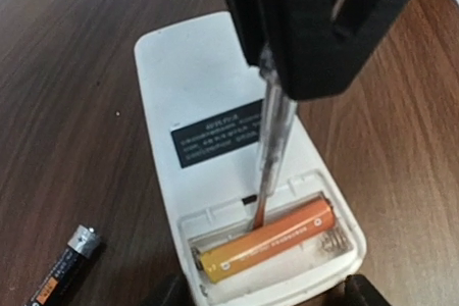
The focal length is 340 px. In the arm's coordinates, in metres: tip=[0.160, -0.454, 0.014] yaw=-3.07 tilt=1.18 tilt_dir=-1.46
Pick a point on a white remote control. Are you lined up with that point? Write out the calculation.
White remote control: pixel (202, 78)
Going straight down, the gripper lands at: (265, 290)
Offset right in the picture ≈ -0.024 m
Offset up in the picture ≈ 0.079 m
Picture right, in the arm's axes = (cos(yaw), sin(yaw)) = (cos(-3.07), sin(-3.07)) = (-0.997, -0.072)
Picture up, in the arm's axes = (-sin(yaw), cos(yaw)) = (0.072, -0.997)
Move = offset right · picture right + offset up · picture up = -0.024 · (-0.997, -0.072) + 0.079 · (0.072, -0.997) = (0.030, -0.077) m
New position = tip + move = (0.160, -0.454) + (0.030, -0.077) = (0.190, -0.531) m
Length of the move = √(0.030² + (-0.077)²) = 0.083 m
Lined up (within 0.02 m)? 0.083 ≥ 0.02, so no
